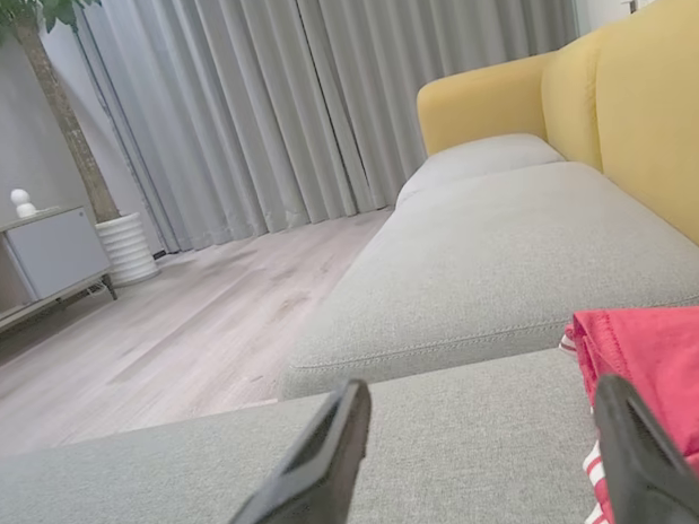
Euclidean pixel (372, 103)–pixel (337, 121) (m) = 0.25
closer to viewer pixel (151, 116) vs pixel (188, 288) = pixel (188, 288)
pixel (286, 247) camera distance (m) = 3.32
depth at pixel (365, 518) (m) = 0.27
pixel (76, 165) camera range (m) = 3.45
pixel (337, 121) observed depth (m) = 3.76
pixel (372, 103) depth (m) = 3.69
